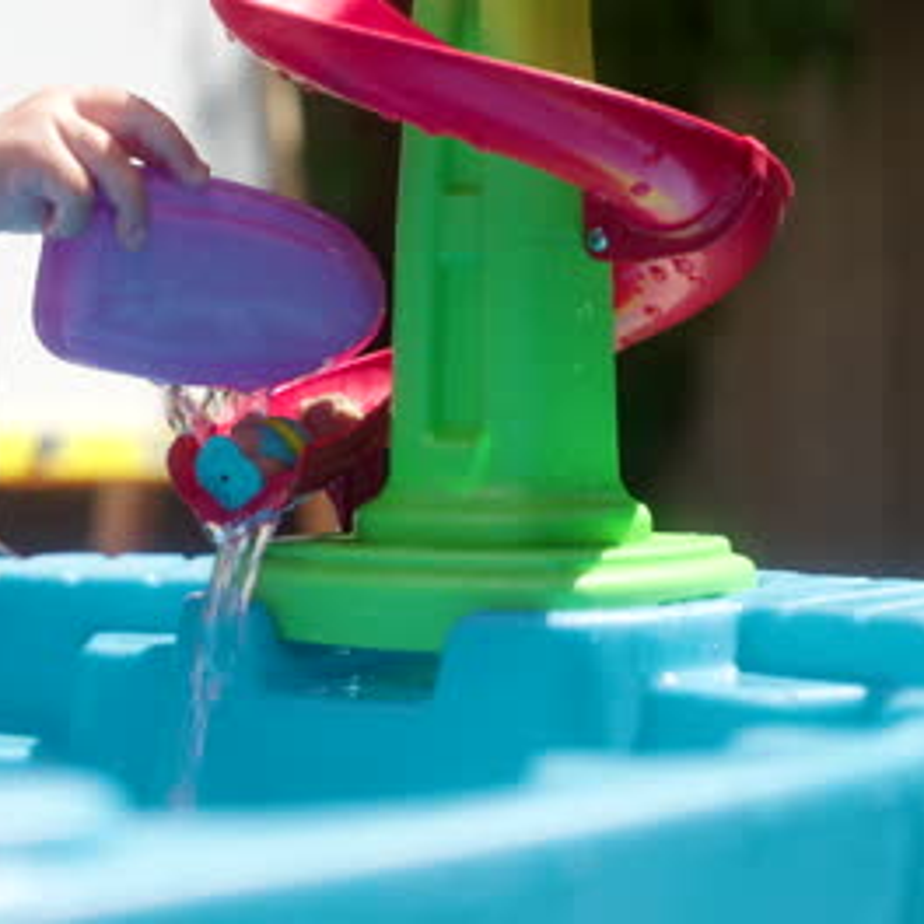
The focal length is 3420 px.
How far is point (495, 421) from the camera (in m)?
1.29
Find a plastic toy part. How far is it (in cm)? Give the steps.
Position in the image: (211, 292)
Endpoints: (36, 295), (383, 288)
Apparent size = √((383 − 36)² + (295 − 288)²) = 347 px
Real size ≈ 12.9 cm
Distance from the camera = focal length × real size ÷ apparent size = 3420 × 12.9 ÷ 347 = 127.1 cm
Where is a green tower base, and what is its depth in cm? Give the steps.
Position in the image: (477, 586)
Endpoints: (260, 596), (754, 568)
Apparent size = √((754 − 260)² + (596 − 568)²) = 495 px
Real size ≈ 18.4 cm
Distance from the camera = focal length × real size ÷ apparent size = 3420 × 18.4 ÷ 495 = 127.1 cm
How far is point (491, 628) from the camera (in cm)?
121.9
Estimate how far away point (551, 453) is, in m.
1.29
